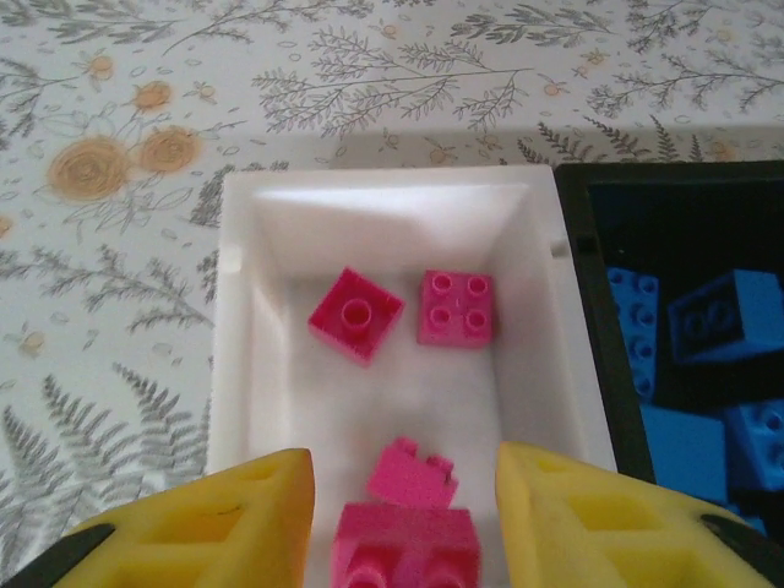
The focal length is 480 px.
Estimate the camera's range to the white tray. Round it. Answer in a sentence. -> Along the camera's viewing axis, the white tray is 22 cm out.
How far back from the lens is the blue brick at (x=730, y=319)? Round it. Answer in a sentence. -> As far as I can tell, the blue brick at (x=730, y=319) is 20 cm from the camera.
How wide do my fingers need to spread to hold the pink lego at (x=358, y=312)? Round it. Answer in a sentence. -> A grasp on the pink lego at (x=358, y=312) requires a jaw opening of about 3 cm.
